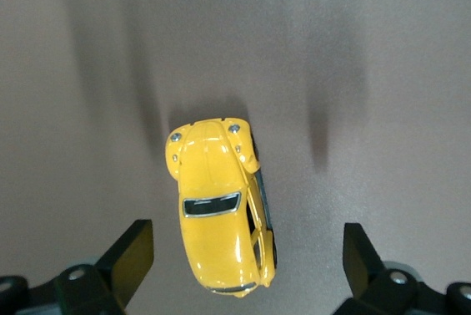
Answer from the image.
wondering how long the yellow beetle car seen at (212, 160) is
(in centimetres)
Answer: 9.8
